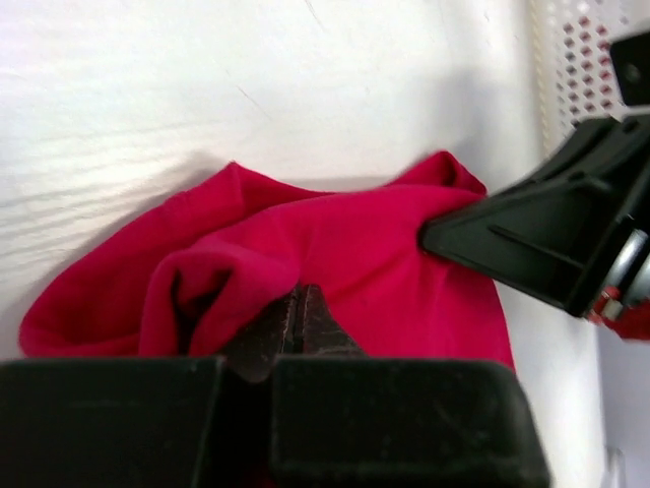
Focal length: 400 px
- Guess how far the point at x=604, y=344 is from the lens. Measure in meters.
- Somewhere near 0.593 m.
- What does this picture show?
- A close-up of a rumpled red cloth on a white surface, with black gripper parts at the bottom and right.
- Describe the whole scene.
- A crumpled red cloth lies on a white surface with faint lines and scratches. Black gripper fingers show along the bottom edge, and another black mechanical part reaches in from the right and touches the cloth. Part of a white object with a grid of holes is visible at the top right.
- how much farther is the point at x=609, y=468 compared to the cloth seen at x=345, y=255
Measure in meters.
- 0.425 m, approximately.
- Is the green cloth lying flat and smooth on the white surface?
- No, the cloth is red, and it is bunched up in folds.
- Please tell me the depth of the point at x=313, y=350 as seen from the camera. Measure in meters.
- 0.084 m, roughly.
